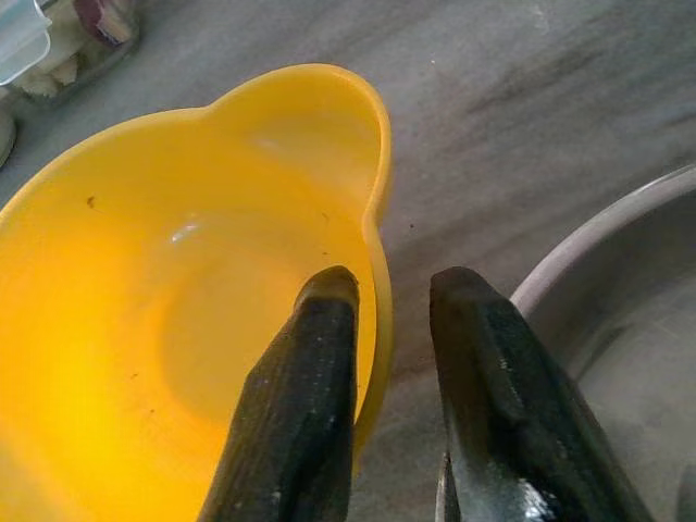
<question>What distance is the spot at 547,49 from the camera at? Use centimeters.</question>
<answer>Looks like 15.4 centimeters.</answer>
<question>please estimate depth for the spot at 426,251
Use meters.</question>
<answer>About 0.141 meters from the camera.</answer>
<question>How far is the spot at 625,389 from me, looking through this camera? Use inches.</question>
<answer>Depth: 4.0 inches.</answer>
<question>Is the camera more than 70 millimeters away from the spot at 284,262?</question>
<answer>yes</answer>
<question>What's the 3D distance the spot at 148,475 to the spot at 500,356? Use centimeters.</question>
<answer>It's about 11.9 centimeters.</answer>
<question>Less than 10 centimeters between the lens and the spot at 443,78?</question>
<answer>no</answer>
